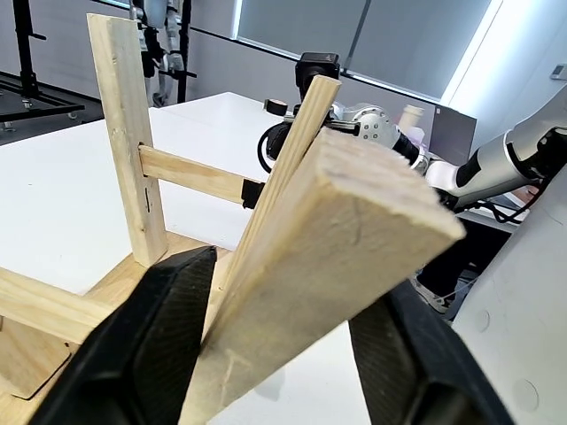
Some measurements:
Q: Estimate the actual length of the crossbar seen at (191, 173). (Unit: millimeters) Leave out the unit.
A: 98
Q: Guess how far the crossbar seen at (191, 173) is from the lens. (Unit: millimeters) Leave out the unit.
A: 257
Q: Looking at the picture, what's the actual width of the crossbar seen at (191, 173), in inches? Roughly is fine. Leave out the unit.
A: 1
